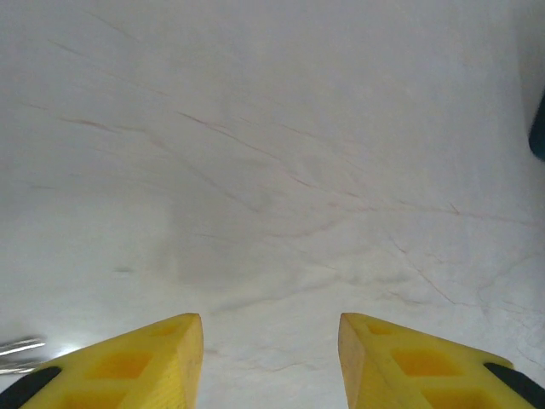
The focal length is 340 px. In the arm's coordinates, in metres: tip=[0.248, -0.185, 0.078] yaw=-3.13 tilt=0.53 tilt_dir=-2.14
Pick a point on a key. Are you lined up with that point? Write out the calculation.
Key: at (19, 346)
Going straight down, the gripper lands at: (226, 280)
Offset right in the picture ≈ -0.085 m
Offset up in the picture ≈ -0.021 m
Picture right, in the arm's axes = (cos(yaw), sin(yaw)) = (cos(-3.13), sin(-3.13)) = (-1.000, -0.012)
Picture up, in the arm's axes = (-sin(yaw), cos(yaw)) = (0.012, -1.000)
Move = offset right × picture right + offset up × picture up = -0.085 × (-1.000, -0.012) + (-0.021) × (0.012, -1.000) = (0.085, 0.022) m
Goal = tip + move = (0.248, -0.185) + (0.085, 0.022) = (0.333, -0.163) m
Length of the move = √(0.085² + 0.022²) = 0.088 m
Lined up (within 0.02 m)? 0.088 ≥ 0.02, so no
